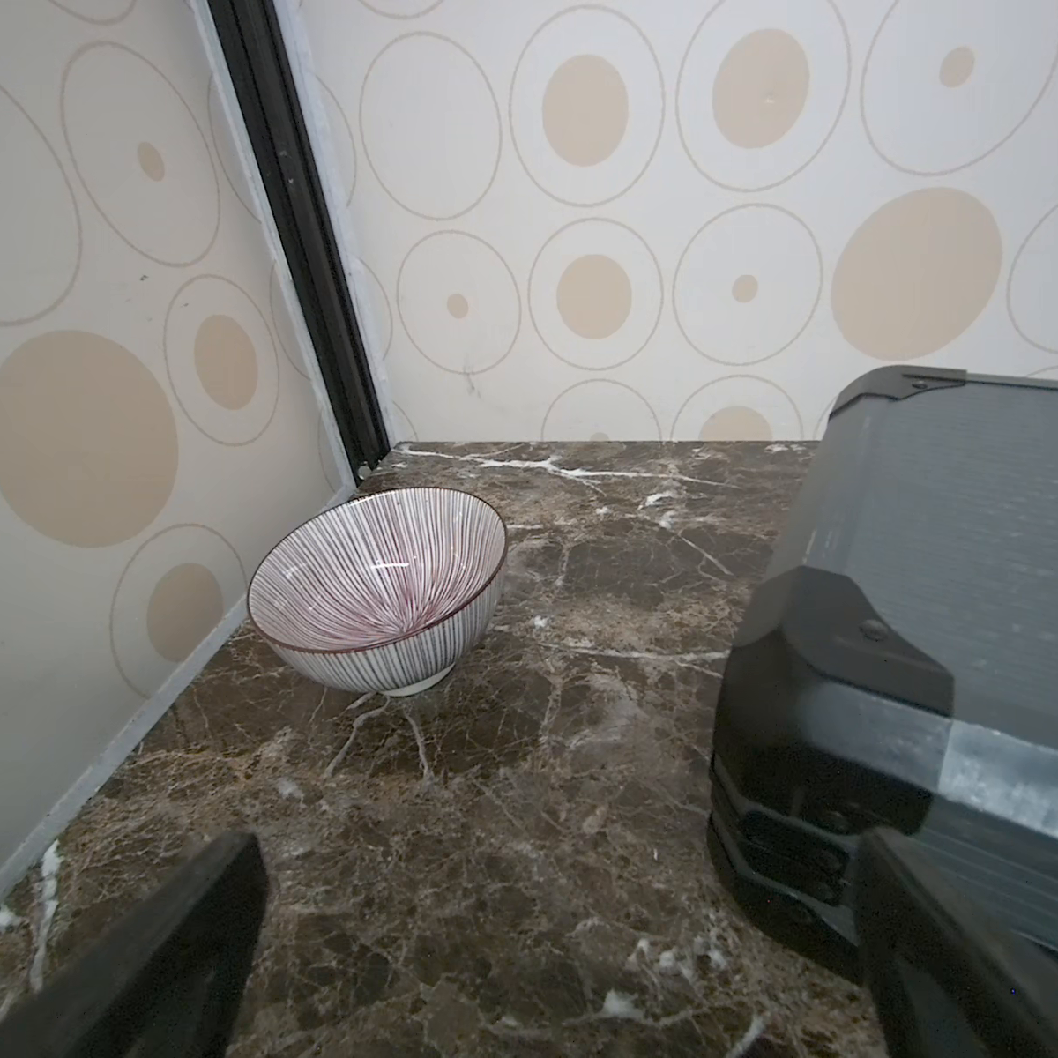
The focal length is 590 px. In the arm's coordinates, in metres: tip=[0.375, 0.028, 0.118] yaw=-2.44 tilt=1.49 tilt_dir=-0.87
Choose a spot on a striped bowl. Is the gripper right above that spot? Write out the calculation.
Striped bowl: at (379, 594)
Going straight down, the gripper lands: below the image
Error right in the image ~ -0.098 m
Error up in the image ~ 0.193 m
Image right, in the arm's axes = (cos(yaw), sin(yaw)) = (cos(-2.44), sin(-2.44)) = (-0.764, -0.645)
Image up, in the arm's axes = (-sin(yaw), cos(yaw)) = (0.645, -0.764)
Move = error right * image right + error up * image up = -0.098 * (-0.764, -0.645) + 0.193 * (0.645, -0.764) = (0.199, -0.084) m
Goal = tip + move = (0.375, 0.028) + (0.199, -0.084) = (0.574, -0.056) m
Length of the move = sqrt(0.199**2 + (-0.084)**2) = 0.216 m
Lined up (within 0.02 m)? 0.216 >= 0.02, so no
